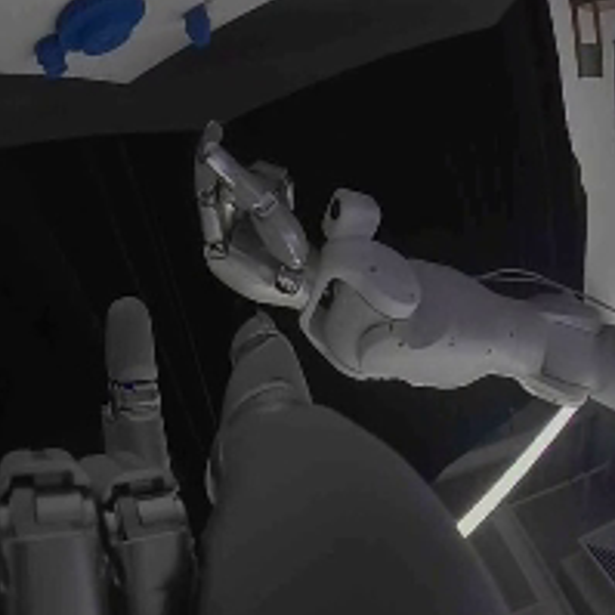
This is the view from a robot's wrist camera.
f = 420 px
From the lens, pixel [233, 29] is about 16 inches away.
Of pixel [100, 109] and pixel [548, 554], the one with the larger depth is pixel [548, 554].
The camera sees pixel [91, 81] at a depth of 14 inches.
